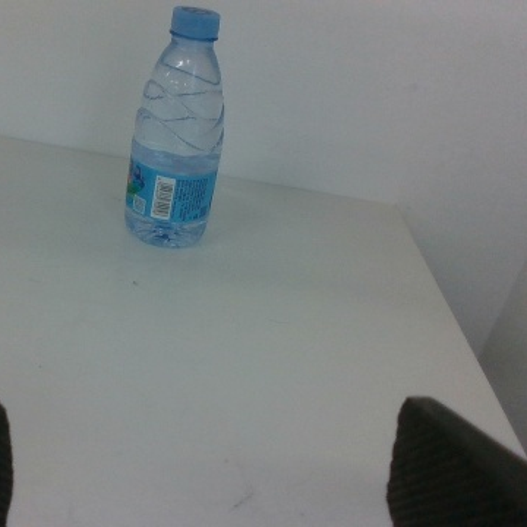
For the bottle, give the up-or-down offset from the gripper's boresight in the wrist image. Up: 0.8 cm.
